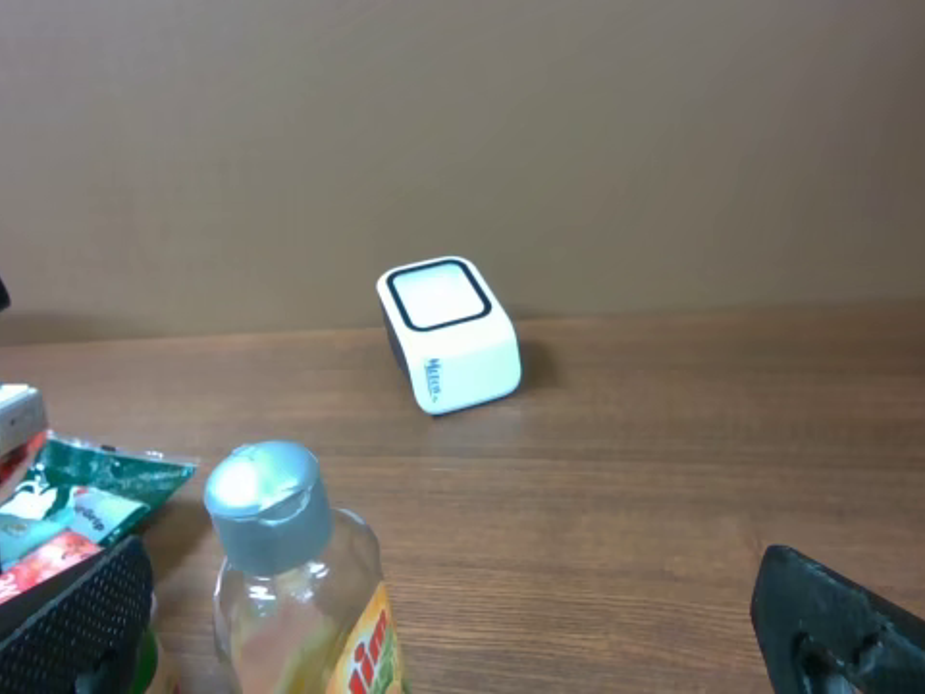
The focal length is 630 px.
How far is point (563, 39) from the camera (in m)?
0.511
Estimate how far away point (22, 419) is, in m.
0.312
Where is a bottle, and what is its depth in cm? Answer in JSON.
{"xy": [307, 639], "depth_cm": 17.5}
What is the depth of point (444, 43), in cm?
52.9
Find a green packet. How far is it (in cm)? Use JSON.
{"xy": [93, 488], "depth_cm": 38.3}
